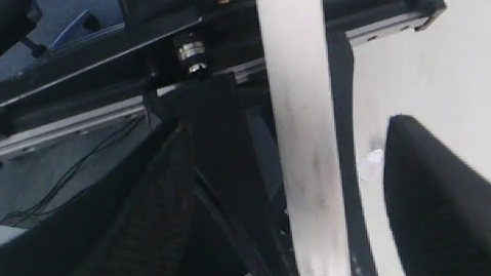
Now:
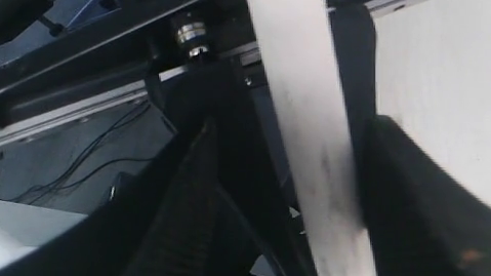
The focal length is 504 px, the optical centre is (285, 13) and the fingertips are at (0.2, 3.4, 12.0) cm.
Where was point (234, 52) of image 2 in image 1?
[228, 71]
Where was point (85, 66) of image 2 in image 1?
[88, 81]
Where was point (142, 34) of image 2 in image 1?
[143, 53]
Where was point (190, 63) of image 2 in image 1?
[186, 80]
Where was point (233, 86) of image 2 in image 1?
[228, 99]
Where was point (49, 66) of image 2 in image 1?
[57, 79]
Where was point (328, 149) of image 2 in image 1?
[319, 151]
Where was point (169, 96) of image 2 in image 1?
[169, 107]
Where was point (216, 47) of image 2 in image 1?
[212, 66]
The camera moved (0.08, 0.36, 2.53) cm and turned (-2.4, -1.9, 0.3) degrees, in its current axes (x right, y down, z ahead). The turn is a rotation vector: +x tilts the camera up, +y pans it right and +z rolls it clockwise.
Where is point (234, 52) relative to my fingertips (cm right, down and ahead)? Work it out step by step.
In image 1: (228, 71)
Lens distortion: small
Without the rotation = (228, 71) rotated by (2.4, 1.9, -0.3) degrees = (245, 50)
Parallax in x = 245 − 234 = 11 px
Pixels from centre = 245 − 285 = -40 px
Depth = (focal length × move right − pixels from centre × move ahead) / parallax = (504 × 0.08 − (-40) × 2.53) / 11 = (40.32 − (-101.2)) / 11 = 141.52 / 11 = 12.9 cm
Right of the camera = (x − centre x) × depth / focal length = (234 − 285) × 12.9 / 504 = -1.3 cm
Down from the camera = (y − centre y) × depth / focal length = (52 − 13) × 12.9 / 504 = 1.0 cm
From the fingertips = (right, down, depth) − fingertips = (-1.3, 1.0, 12.9) − (0.2, 3.4, 12.0) = (-1.5, -2.4, 0.9) cm
Is that point where the fingertips would close? no
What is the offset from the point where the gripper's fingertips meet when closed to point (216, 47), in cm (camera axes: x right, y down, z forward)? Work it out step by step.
In image 1: (212, 66)
Lens distortion: small, but the shift is too small to rely on once the turn is undone
Depth ≈ 13.1 cm
Right of the camera = (x − centre x) × depth / focal length = (216 − 285) × 13.1 / 504 = -1.8 cm
Down from the camera = (y − centre y) × depth / focal length = (47 − 13) × 13.1 / 504 = 0.9 cm
From the fingertips = (right, down, depth) − fingertips = (-1.8, 0.9, 13.1) − (0.2, 3.4, 12.0) = (-2.0, -2.5, 1.1) cm
Is that point where the fingertips would close? no
